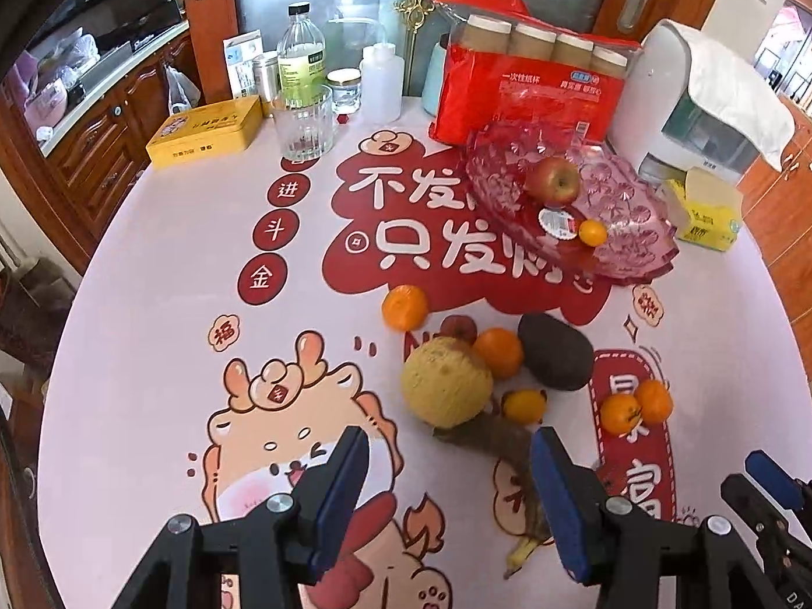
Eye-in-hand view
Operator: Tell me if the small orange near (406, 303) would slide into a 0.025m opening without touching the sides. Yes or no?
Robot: no
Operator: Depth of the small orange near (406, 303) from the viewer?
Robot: It's roughly 0.300m from the lens.
